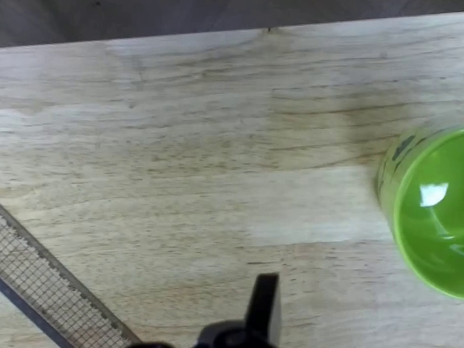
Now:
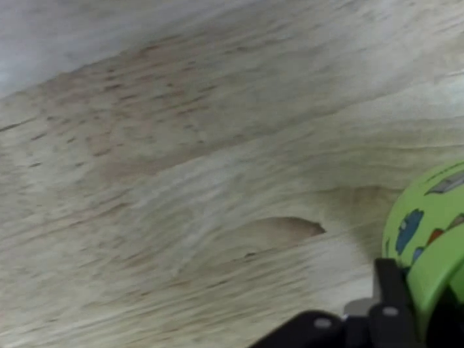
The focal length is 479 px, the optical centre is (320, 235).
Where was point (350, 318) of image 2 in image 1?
on the gripper
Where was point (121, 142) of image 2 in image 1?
[324, 288]
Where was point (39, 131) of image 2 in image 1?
[274, 270]
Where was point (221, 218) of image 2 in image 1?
[369, 346]
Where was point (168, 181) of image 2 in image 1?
[344, 317]
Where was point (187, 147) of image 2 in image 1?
[363, 301]
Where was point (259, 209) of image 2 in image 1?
[394, 346]
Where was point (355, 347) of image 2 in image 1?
on the gripper
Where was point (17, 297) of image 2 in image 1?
out of view
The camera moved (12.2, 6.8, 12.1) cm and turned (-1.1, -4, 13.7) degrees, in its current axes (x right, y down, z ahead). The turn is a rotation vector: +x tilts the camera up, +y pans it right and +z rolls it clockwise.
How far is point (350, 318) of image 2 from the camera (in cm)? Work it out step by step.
In image 1: it moves with the camera, so can't triangulate
Depth by eye ≈ 13.4 cm
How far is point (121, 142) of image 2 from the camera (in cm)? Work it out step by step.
In image 1: (324, 288)
Lens distortion: small
With the camera's turn undone = (324, 288) rotated by (1.1, 4, -13.7) degrees = (369, 273)
Disparity in x = 369 - 121 = 248 px
Pixels from centre = 369 - 320 = 49 px
Depth = (focal length * move right - pixels from centre * move ahead) / disparity = (479 * 12.2 - 49 * 12.1) / 248 = (5843.8 - 592.9) / 248 = 5250.9 / 248 = 21.2 cm
